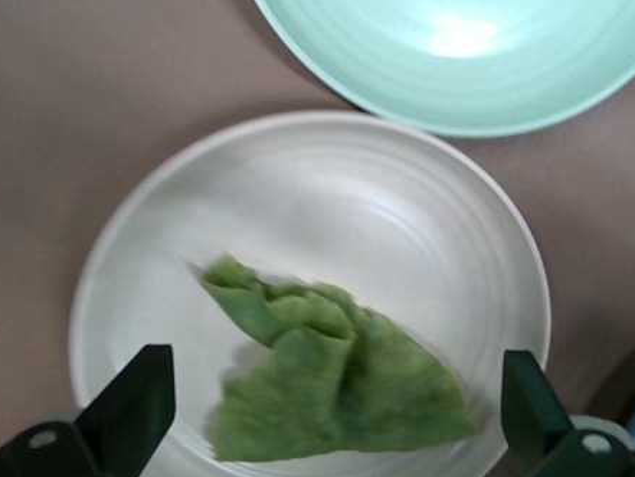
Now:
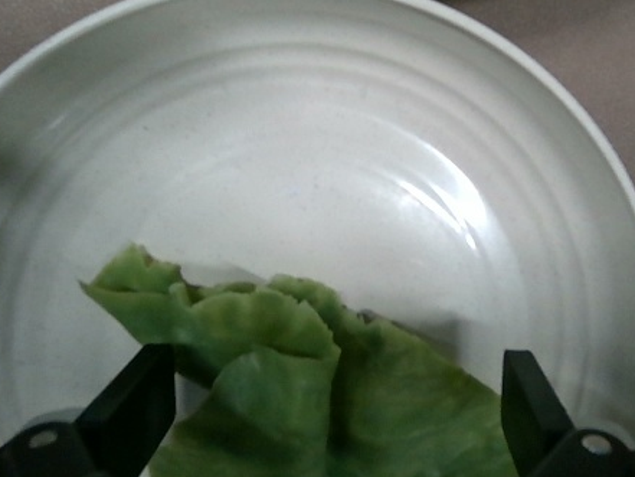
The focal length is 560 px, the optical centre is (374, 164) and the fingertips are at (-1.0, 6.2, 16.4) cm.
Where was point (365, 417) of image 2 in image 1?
[362, 373]
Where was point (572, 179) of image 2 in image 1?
[505, 241]
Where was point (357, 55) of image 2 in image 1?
[384, 155]
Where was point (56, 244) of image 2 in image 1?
[180, 249]
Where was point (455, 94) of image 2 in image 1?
[442, 184]
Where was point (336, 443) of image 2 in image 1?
[342, 386]
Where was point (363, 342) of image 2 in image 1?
[365, 328]
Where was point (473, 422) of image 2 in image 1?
[425, 381]
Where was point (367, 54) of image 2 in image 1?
[391, 155]
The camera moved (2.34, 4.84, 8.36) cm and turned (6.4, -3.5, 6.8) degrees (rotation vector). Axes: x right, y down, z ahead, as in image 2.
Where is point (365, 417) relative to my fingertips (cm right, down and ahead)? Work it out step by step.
Same point in image 1: (362, 373)
Lens distortion: small
Without the rotation = (362, 373) rotated by (-6.4, 3.5, -6.8) degrees = (426, 446)
Disparity in x = 426 - 365 = 61 px
Pixels from centre = 426 - 374 = 52 px
Depth = (focal length · move right - pixels from centre · move ahead) / disparity = (560 · 2.34 - 52 · 8.36) / 61 = (1310.4 - 434.72) / 61 = 875.68 / 61 = 14.4 cm
Right of the camera = (x - centre x) · depth / focal length = (365 - 374) · 14.4 / 560 = -0.2 cm
Down from the camera = (y - centre y) · depth / focal length = (417 - 164) · 14.4 / 560 = 6.5 cm
From the fingertips = (right, down, depth) - fingertips = (-0.2, 6.5, 14.4) - (-1.0, 6.2, 16.4) = (0.8, 0.3, -2.0) cm
Between the fingers? yes
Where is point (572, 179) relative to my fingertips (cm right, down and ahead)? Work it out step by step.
Same point in image 1: (505, 241)
Lens distortion: small
Without the rotation = (505, 241) rotated by (-6.4, 3.5, -6.8) degrees = (557, 289)
Disparity in y = 289 - 179 = 110 px
Pixels from centre = 289 - 164 = 125 px
Depth = (focal length · move down - pixels from centre · move ahead) / disparity = (560 · 4.84 - 125 · 8.36) / 110 = (2710.4 - 1045) / 110 = 1665.4 / 110 = 15.1 cm
Right of the camera = (x - centre x) · depth / focal length = (572 - 374) · 15.1 / 560 = 5.3 cm
Down from the camera = (y - centre y) · depth / focal length = (179 - 164) · 15.1 / 560 = 0.4 cm
From the fingertips = (right, down, depth) - fingertips = (5.3, 0.4, 15.1) - (-1.0, 6.2, 16.4) = (6.3, -5.8, -1.3) cm
Between the fingers? no
